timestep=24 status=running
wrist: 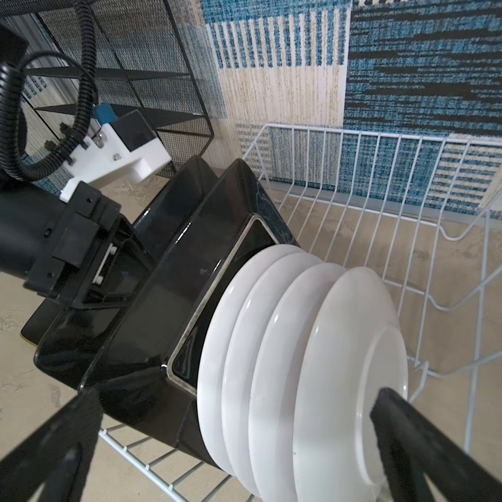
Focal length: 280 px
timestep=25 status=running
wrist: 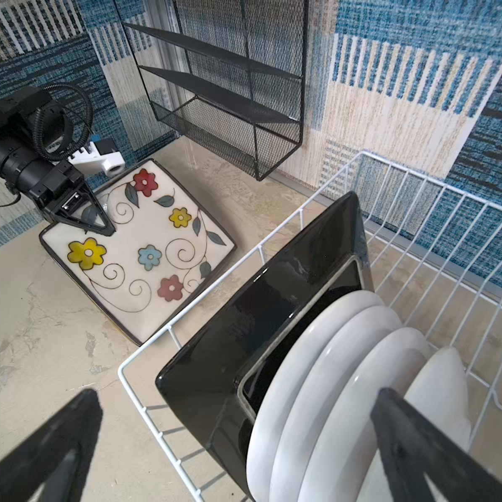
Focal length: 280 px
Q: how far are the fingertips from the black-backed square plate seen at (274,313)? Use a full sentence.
The distance from the fingertips to the black-backed square plate seen at (274,313) is 10.9 cm.
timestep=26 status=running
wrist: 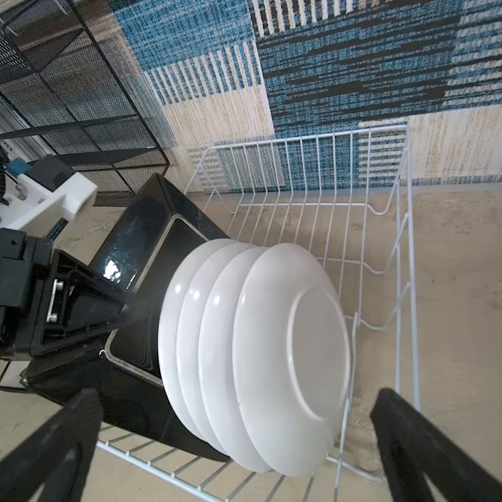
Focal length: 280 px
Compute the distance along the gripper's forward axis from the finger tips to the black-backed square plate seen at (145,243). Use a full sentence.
Measured along the approach axis, the fingertips are short of the black-backed square plate seen at (145,243) by 17.7 cm.
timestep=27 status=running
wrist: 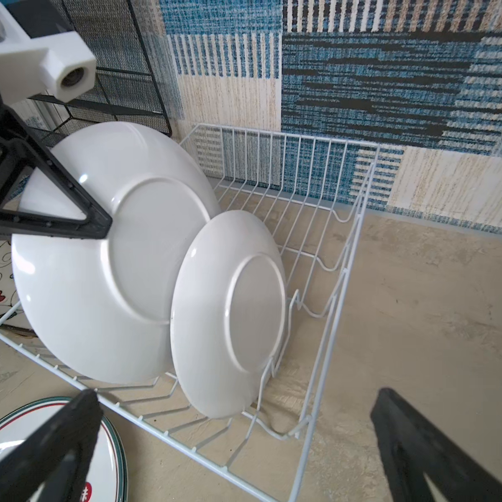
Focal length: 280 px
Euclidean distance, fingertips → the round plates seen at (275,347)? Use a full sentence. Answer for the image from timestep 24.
The distance separating the round plates seen at (275,347) from the fingertips is 10.3 cm.
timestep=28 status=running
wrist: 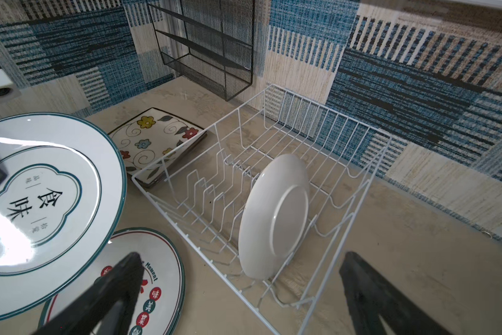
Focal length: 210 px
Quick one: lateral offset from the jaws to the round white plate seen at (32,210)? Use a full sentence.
The left-right offset of the round white plate seen at (32,210) with respect to the end effector is 23.5 cm to the left.
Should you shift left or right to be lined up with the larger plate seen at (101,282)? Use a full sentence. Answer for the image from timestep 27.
With respect to the fingers, the larger plate seen at (101,282) is located on the left.
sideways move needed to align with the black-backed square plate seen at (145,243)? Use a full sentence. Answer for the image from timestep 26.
The lateral shift required before the jaws line up with the black-backed square plate seen at (145,243) is 8.3 cm to the left.
